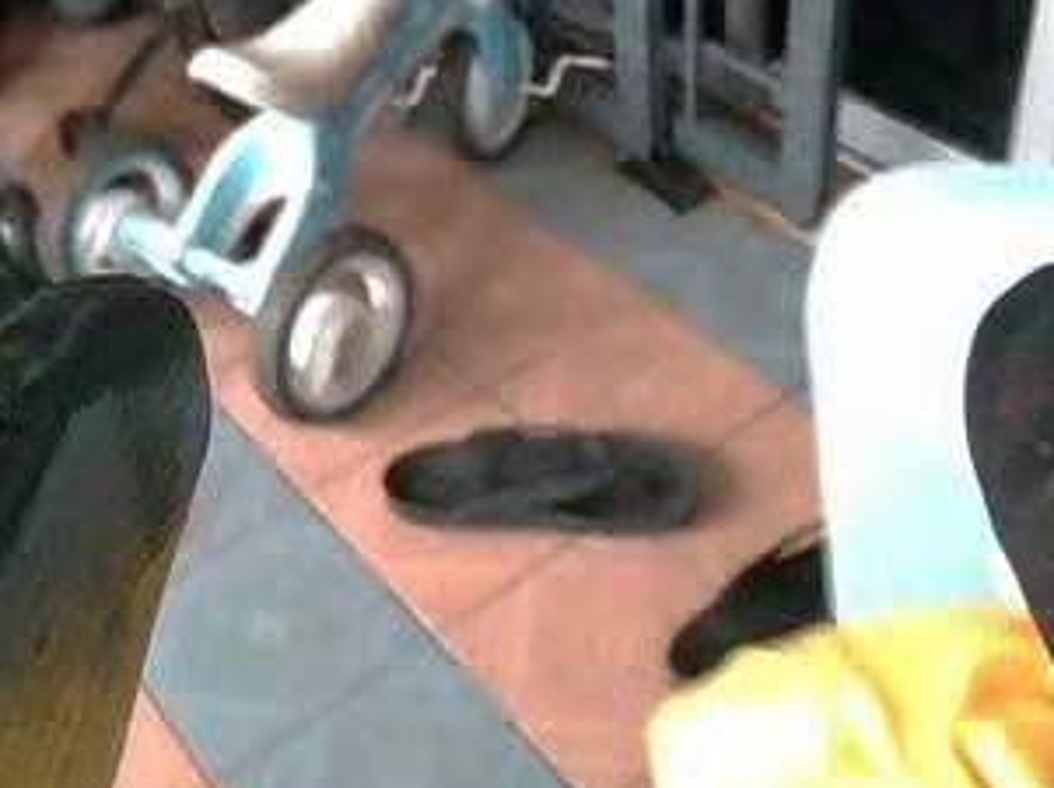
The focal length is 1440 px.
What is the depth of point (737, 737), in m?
0.287
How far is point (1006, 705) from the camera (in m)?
0.250
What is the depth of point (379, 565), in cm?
106.3
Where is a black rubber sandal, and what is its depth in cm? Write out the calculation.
Position in the image: (495, 481)
Edge pixels: (386, 474), (698, 486)
Apparent span = sqrt((698 - 386)^2 + (486 - 474)^2) = 312 px
Actual span ≈ 23.8 cm
Depth = focal length * actual span / apparent span = 1440 * 23.8 / 312 = 109.8 cm
